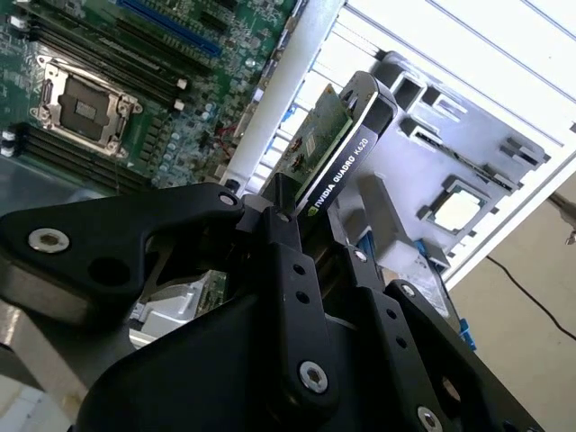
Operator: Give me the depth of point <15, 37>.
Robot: Approximately 31.6 centimetres.
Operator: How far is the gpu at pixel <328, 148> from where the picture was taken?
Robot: The depth is 12.8 centimetres.
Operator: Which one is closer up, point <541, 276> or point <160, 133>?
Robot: That would be point <160, 133>.
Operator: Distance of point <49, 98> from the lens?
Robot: Around 35.3 centimetres.
